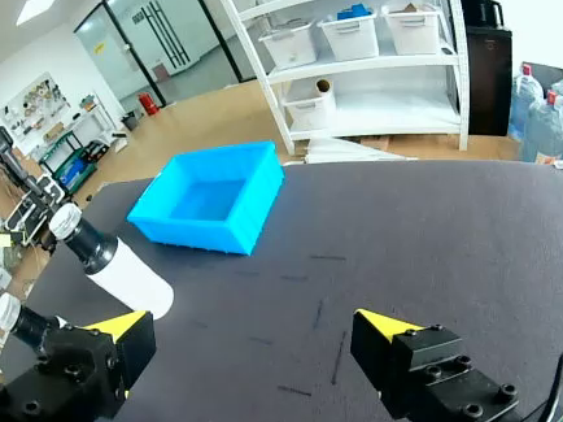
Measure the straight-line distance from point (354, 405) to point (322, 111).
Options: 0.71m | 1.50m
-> 1.50m
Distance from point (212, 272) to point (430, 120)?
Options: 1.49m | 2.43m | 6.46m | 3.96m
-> 1.49m
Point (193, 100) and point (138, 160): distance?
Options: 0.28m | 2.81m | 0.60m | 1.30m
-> 1.30m
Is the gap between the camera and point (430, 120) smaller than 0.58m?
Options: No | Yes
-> No
